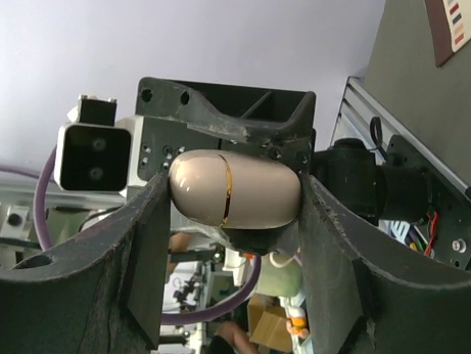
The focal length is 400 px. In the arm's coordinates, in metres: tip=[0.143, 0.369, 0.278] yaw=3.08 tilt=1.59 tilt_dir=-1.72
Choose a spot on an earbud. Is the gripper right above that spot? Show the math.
Earbud: at (221, 188)
Where the gripper would land: right of the picture
Error right in the picture ≈ 0.015 m (measured in the arm's xy plane; from this camera angle, the point appears left of the landing spot)
Error up in the picture ≈ -0.014 m
Picture right, in the arm's axes = (cos(yaw), sin(yaw)) = (cos(3.08), sin(3.08)) = (-0.998, 0.062)
Picture up, in the arm's axes = (-sin(yaw), cos(yaw)) = (-0.062, -0.998)
Move = error right · picture right + error up · picture up = 0.015 · (-0.998, 0.062) + (-0.014) · (-0.062, -0.998) = (-0.014, 0.015) m
New position = tip + move = (0.143, 0.369) + (-0.014, 0.015) = (0.129, 0.384) m
Length of the move = √((-0.014)² + 0.015²) = 0.021 m
Lined up (within 0.02 m)? 0.021 ≥ 0.02, so no
